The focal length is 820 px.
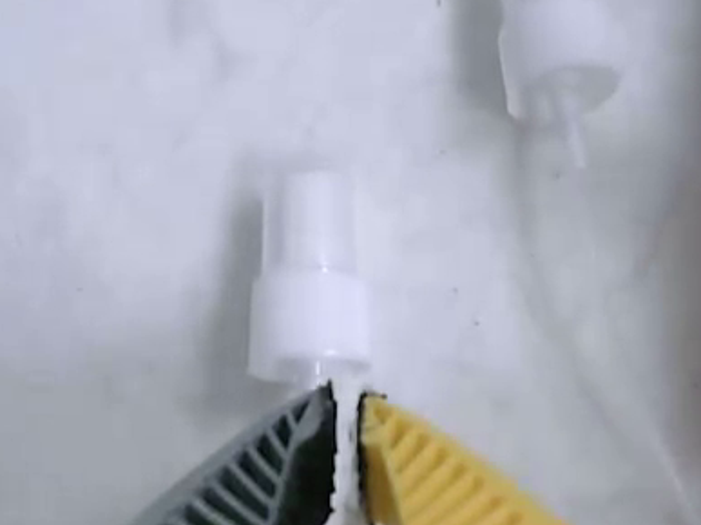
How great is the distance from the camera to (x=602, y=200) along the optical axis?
0.577 ft

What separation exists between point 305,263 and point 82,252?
1.89 inches

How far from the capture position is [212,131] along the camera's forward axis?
179mm

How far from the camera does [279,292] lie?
0.501ft

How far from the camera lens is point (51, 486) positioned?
15.5 centimetres

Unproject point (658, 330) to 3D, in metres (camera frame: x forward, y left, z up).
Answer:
(0.167, -0.064, -0.014)

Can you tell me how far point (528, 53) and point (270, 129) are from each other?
5.7cm

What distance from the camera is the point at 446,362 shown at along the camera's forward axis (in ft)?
0.539

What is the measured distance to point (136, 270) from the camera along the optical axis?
169mm

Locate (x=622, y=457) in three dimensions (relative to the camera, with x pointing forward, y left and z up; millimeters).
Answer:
(159, -54, -39)

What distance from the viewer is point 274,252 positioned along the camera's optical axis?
0.522 feet

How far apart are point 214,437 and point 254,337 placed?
0.022 metres

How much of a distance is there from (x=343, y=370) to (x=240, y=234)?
3.7cm

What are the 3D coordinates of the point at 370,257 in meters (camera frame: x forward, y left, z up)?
(0.171, -0.004, 0.001)

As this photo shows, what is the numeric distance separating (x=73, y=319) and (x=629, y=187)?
4.71 inches

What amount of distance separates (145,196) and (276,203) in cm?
2.9

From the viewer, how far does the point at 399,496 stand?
10.7cm

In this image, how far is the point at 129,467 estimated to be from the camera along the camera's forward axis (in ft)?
0.513
